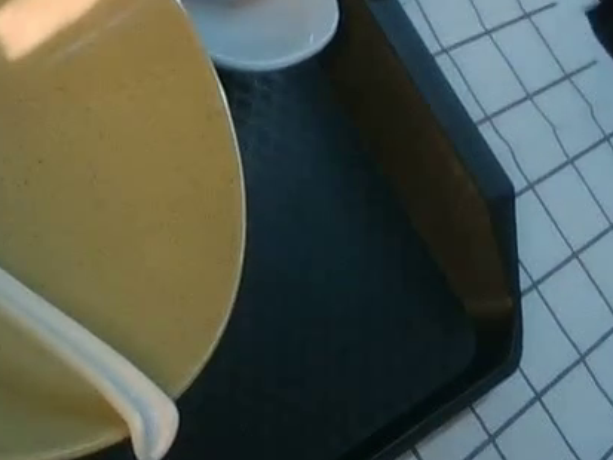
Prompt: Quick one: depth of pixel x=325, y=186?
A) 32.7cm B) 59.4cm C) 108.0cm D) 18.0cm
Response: B

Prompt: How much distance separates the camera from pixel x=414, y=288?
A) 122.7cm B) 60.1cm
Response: B

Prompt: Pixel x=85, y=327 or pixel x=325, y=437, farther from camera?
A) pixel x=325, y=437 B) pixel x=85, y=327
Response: A

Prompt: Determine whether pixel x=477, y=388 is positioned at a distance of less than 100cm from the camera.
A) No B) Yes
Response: B

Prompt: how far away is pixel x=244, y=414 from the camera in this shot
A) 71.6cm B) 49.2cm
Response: B

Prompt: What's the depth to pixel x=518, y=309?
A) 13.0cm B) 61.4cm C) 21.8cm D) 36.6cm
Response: B

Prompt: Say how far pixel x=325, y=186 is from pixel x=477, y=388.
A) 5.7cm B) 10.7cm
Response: B

